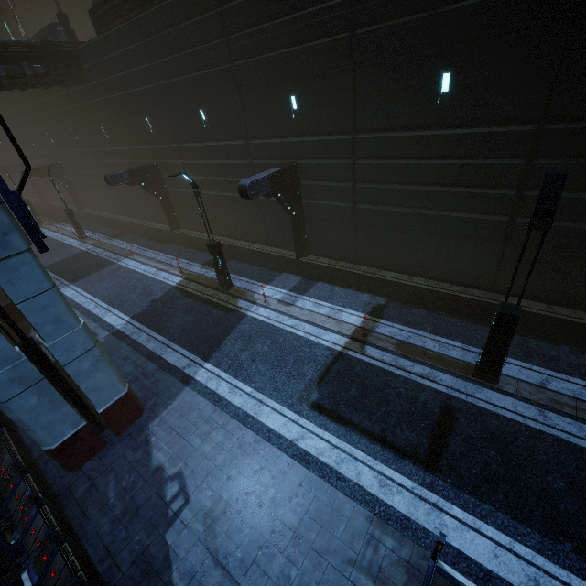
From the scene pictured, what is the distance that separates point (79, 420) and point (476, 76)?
14.9 meters

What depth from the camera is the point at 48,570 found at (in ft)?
18.9

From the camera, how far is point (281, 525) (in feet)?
20.7

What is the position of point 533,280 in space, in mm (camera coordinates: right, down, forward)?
(8927, -459, 10883)

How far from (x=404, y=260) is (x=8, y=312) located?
740 inches

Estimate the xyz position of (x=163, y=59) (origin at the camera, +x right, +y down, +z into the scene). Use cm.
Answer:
(-686, -1239, 1552)

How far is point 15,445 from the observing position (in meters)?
8.02

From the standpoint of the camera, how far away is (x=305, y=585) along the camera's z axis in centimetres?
548

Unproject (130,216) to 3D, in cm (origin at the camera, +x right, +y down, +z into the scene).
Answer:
(-1554, -731, 2802)

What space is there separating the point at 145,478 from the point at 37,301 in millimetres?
5006

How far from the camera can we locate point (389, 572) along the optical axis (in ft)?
18.0

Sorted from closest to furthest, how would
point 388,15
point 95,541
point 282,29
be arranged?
point 95,541
point 388,15
point 282,29

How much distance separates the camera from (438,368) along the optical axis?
9.16 meters

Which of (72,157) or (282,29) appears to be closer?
(282,29)

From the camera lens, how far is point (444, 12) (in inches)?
334

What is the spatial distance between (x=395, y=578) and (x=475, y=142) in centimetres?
1178

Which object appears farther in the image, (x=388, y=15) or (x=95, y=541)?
(x=388, y=15)

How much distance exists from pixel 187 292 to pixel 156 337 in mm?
3304

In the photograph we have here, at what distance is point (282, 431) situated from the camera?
8055mm

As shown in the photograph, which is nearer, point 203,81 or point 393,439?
point 393,439

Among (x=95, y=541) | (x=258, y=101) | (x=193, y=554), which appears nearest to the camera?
(x=193, y=554)

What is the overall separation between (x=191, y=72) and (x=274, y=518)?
62.6 ft

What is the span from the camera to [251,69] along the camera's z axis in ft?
42.2
